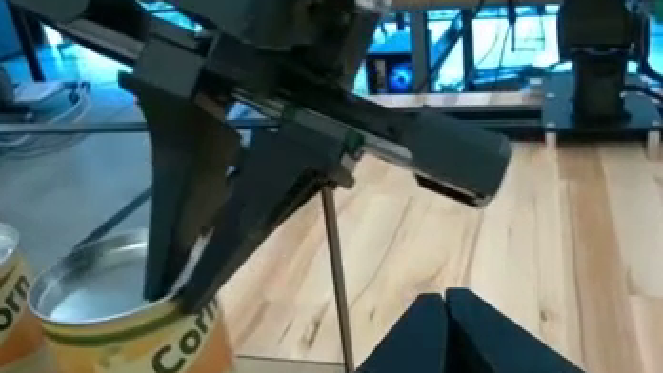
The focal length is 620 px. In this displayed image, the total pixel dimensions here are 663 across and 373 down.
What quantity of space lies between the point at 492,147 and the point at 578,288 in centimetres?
27.7

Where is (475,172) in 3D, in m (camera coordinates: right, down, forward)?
(0.047, -0.005, 0.199)

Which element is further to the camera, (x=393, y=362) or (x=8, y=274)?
(x=8, y=274)

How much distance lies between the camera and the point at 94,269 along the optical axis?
255mm

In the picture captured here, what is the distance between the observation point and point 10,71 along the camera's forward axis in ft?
13.37

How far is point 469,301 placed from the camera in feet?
0.32

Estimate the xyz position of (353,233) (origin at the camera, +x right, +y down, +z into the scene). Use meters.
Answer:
(0.021, 0.042, 0.552)

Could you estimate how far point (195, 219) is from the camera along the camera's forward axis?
23.0cm

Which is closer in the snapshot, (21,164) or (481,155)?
(481,155)

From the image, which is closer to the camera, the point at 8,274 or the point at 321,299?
the point at 8,274

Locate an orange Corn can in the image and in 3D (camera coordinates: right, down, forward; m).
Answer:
(140, 345), at (-0.067, 0.057, 0.223)

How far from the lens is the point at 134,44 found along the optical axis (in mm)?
225

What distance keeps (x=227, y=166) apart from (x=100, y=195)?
8.999 feet

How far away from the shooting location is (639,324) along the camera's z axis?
38.8 centimetres

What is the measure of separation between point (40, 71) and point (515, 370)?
4554mm

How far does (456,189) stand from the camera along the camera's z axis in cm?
20.3

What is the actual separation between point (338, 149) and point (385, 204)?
39.4 centimetres

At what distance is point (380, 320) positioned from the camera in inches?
17.02
